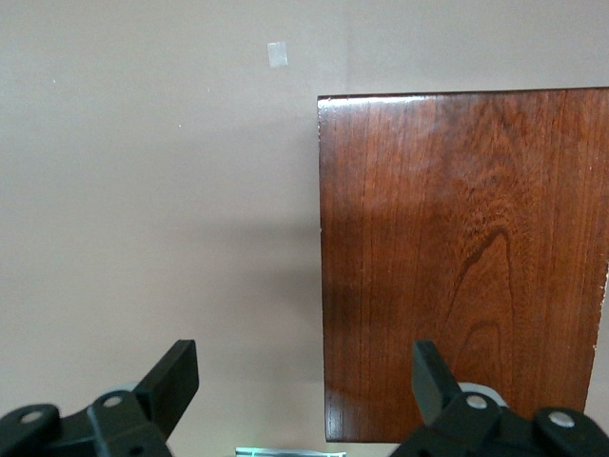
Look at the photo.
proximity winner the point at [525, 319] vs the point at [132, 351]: The point at [525, 319]
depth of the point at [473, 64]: 48 centimetres
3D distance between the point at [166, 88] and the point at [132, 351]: 42 centimetres
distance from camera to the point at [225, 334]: 59 centimetres
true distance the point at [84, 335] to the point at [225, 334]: 24 centimetres
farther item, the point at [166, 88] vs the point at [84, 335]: The point at [84, 335]
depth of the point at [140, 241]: 56 centimetres
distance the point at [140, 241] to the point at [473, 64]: 54 centimetres
